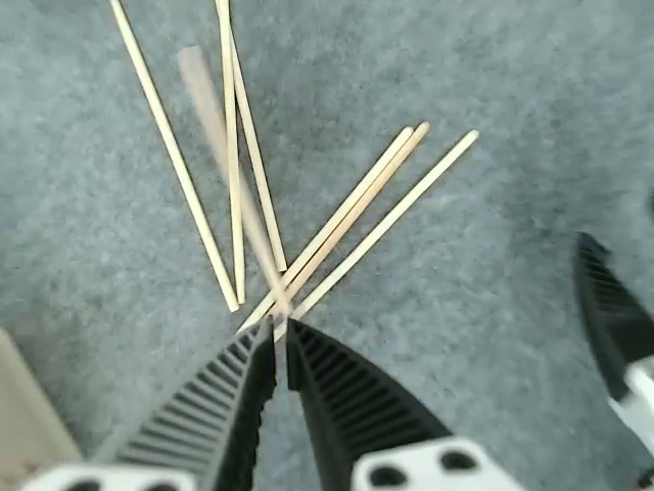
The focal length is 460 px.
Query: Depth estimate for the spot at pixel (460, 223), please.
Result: 228 mm.
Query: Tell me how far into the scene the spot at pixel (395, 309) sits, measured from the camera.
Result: 234 mm.
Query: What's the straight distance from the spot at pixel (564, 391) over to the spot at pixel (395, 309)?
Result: 102 mm.
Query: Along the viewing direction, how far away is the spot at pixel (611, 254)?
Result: 233 mm.
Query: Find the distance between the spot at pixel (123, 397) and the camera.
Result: 248 mm.
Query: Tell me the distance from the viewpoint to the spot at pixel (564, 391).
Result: 246 mm.
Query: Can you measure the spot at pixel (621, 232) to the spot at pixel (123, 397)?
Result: 269 mm.
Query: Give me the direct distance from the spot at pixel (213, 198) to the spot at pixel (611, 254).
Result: 200 mm.
